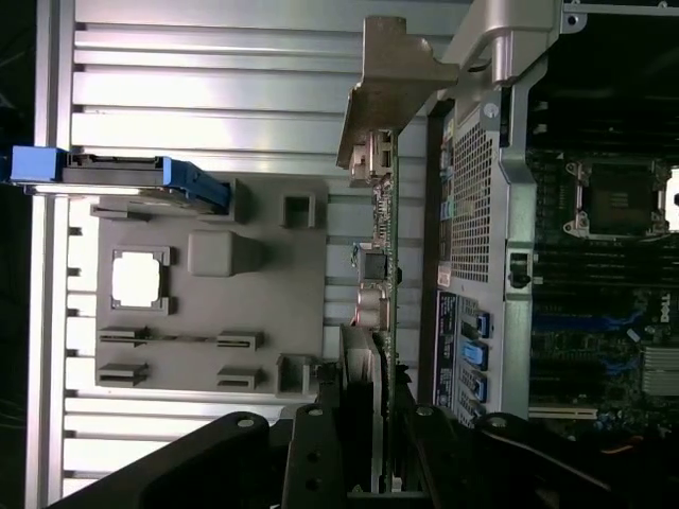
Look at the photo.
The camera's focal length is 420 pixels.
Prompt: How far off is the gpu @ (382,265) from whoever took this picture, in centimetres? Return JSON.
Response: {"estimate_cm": 14.0}

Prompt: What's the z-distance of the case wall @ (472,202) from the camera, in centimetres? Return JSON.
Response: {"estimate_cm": 29.7}

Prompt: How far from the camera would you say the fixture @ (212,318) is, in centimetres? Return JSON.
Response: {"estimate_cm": 39.8}

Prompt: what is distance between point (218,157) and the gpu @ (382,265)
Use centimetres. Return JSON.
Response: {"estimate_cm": 31.1}

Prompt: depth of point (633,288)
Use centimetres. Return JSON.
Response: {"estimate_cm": 38.4}

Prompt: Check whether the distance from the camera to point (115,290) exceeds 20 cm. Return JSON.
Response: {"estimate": true}

